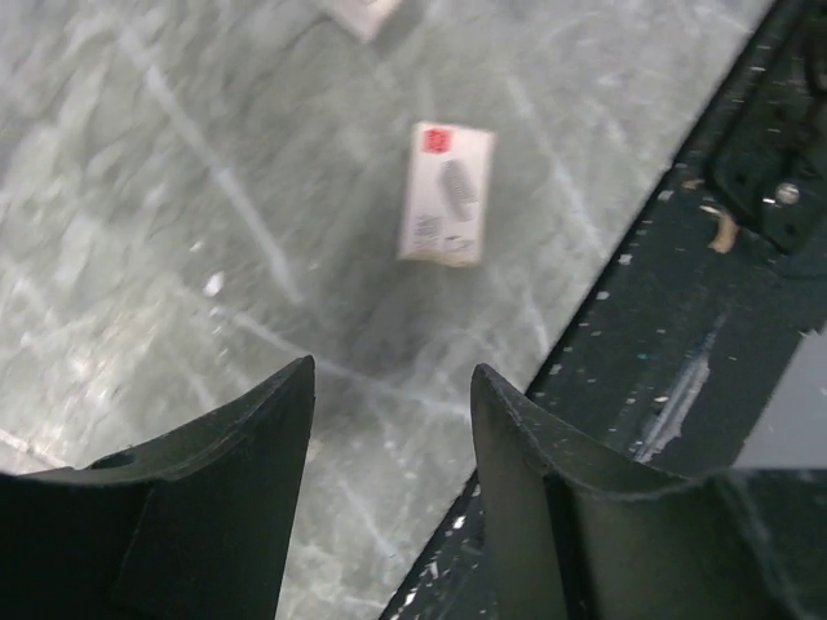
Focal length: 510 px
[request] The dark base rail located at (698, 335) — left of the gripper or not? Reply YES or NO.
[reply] NO.
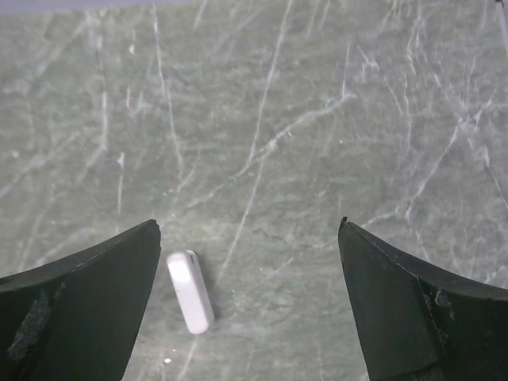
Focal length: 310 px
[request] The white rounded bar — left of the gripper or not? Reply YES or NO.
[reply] YES.
